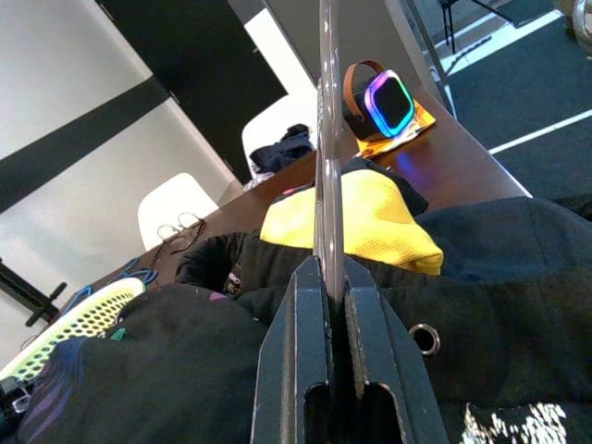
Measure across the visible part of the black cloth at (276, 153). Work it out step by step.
Real size ≈ 17.0 cm
Edges: (257, 166), (308, 134)
Size in the image = √((308 - 257)² + (166 - 134)²) = 60 px
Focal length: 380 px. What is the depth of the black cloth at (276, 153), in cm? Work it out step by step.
Depth = focal length × real size / size in the image = 380 × 17.0 / 60 = 107.7 cm
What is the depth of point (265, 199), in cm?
70.8
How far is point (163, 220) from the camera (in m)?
1.052
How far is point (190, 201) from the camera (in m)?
1.014
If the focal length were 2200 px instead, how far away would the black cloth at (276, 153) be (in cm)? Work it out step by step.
Depth = focal length × real size / size in the image = 2200 × 17.0 / 60 = 623.3 cm
